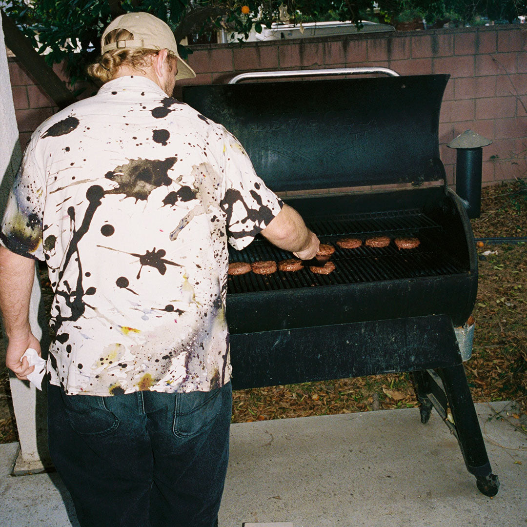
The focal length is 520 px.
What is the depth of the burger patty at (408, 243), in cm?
288.5
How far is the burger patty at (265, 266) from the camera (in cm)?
270.1
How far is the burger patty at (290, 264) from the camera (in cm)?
272.1
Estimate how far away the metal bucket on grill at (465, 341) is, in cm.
238.9
